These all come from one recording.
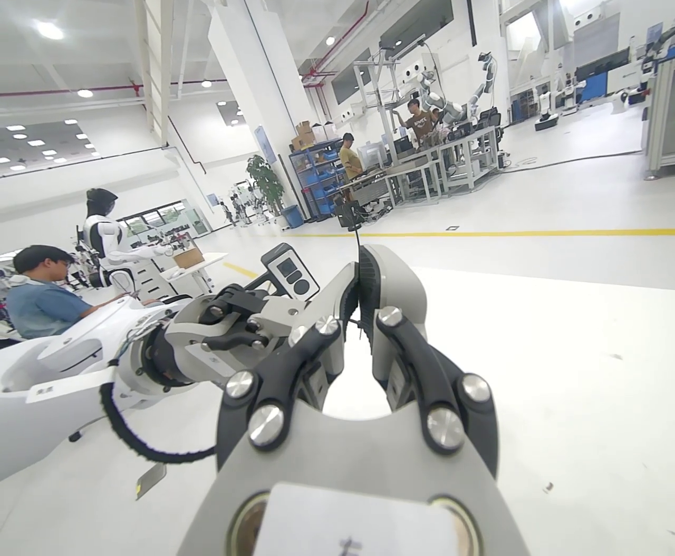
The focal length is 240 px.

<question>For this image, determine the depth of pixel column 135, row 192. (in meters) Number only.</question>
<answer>5.84</answer>
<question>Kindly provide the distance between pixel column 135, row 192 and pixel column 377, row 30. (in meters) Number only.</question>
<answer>7.21</answer>
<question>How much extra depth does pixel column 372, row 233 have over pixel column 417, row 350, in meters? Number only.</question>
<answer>3.45</answer>
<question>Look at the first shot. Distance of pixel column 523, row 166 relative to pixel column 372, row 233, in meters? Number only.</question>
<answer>2.84</answer>
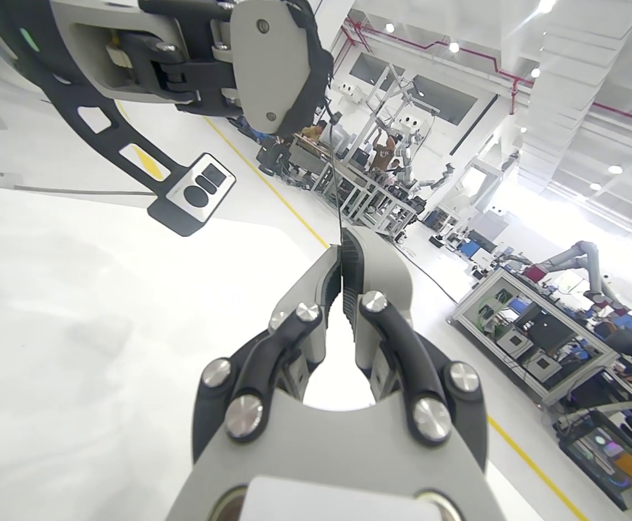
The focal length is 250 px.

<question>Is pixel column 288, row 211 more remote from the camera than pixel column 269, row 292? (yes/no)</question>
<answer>Yes</answer>
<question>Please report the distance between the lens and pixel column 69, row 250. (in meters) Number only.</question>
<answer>0.37</answer>
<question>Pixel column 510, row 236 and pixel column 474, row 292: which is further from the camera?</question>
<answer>pixel column 510, row 236</answer>
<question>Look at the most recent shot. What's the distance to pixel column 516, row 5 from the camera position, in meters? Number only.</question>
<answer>3.11</answer>
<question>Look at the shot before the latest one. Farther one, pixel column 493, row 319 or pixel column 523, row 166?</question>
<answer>pixel column 523, row 166</answer>
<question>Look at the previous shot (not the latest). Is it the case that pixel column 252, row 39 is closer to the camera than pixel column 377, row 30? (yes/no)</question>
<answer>Yes</answer>
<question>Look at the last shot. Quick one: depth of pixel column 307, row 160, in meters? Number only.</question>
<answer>4.10</answer>
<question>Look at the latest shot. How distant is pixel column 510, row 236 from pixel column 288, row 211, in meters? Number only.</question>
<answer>5.62</answer>
